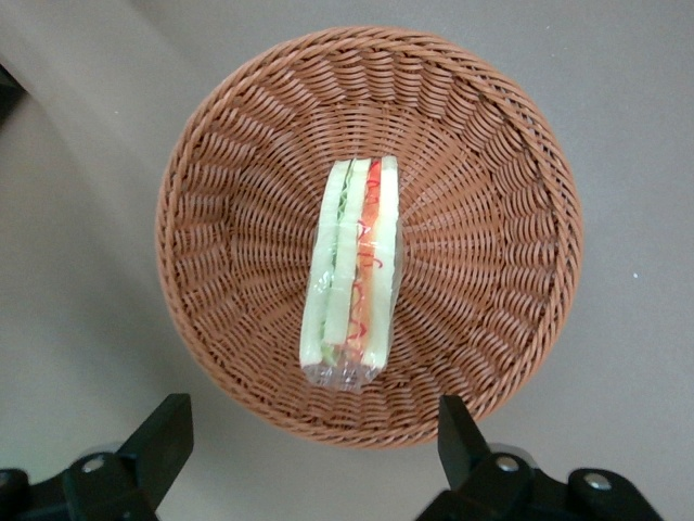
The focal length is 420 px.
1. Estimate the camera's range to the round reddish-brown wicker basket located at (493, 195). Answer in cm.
31 centimetres
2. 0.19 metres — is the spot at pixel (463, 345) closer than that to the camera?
No
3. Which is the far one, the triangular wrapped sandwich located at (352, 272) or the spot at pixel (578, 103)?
The spot at pixel (578, 103)
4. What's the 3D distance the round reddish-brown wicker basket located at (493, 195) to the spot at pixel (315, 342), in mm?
176 millimetres
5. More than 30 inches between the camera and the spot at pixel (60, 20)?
No
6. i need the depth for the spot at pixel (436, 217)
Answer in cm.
31 centimetres
